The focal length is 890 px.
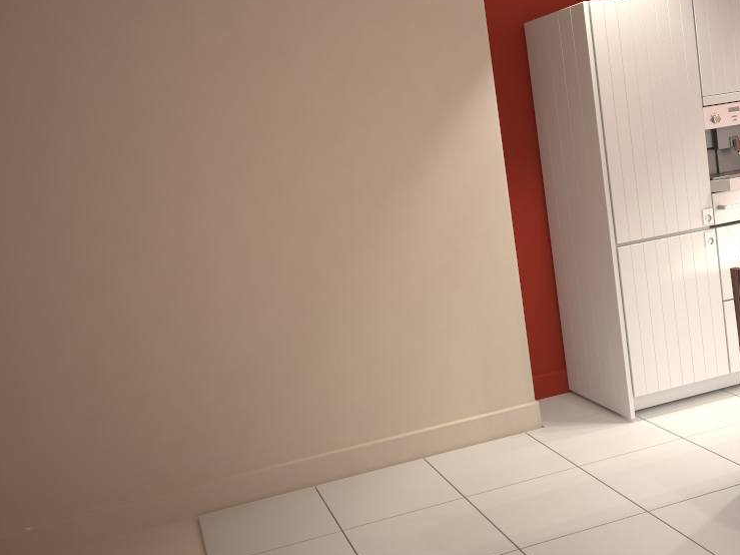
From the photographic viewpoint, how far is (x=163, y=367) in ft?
14.6

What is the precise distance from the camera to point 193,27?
4.29 meters

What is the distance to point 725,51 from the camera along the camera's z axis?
4755mm

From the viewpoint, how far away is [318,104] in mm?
4497

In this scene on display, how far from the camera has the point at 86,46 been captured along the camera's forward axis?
13.7 feet

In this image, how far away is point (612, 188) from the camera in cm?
466

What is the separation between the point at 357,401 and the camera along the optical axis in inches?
186

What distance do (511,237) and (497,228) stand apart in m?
0.10

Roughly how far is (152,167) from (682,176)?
2.79 m

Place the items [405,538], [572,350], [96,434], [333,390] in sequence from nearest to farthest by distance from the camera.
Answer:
[405,538]
[96,434]
[333,390]
[572,350]

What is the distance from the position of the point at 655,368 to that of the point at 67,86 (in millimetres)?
3363

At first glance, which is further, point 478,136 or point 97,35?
point 478,136

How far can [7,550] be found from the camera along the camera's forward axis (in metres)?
4.32

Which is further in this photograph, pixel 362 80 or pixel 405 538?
pixel 362 80

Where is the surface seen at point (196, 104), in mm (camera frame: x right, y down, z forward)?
(-847, -846, 4334)

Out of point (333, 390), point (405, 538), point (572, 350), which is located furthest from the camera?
point (572, 350)

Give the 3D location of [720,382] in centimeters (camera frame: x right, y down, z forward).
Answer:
(203, 60, 512)

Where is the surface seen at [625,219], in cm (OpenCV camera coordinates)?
(136, -31, 470)

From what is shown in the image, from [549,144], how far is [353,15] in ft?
4.69

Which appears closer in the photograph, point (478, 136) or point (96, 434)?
point (96, 434)

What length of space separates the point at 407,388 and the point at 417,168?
118 cm

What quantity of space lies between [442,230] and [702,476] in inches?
69.3

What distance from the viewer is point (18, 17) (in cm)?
408
